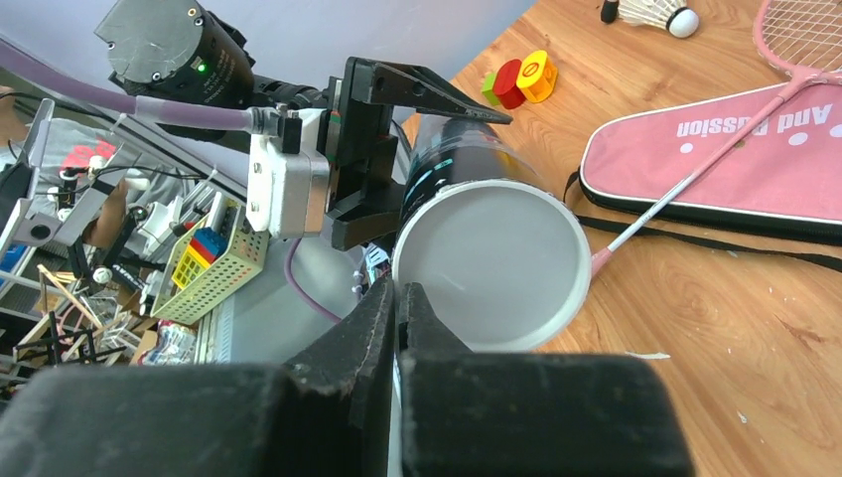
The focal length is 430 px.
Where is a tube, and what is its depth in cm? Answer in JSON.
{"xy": [165, 111], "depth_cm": 16.7}
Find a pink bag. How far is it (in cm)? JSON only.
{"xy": [767, 194], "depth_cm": 33.0}
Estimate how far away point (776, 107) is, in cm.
35.2
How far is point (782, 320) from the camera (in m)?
0.299
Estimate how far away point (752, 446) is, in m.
0.279
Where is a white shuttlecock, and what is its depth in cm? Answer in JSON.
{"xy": [682, 20], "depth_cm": 45.1}
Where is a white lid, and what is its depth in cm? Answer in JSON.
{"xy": [492, 248], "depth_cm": 14.4}
